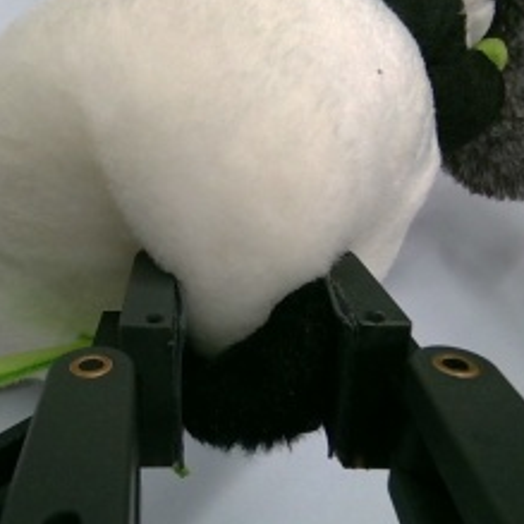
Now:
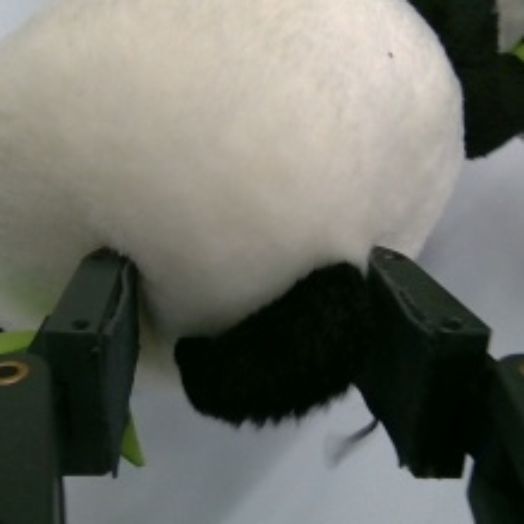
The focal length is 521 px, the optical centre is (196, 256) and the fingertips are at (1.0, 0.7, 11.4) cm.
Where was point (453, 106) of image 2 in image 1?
[427, 121]
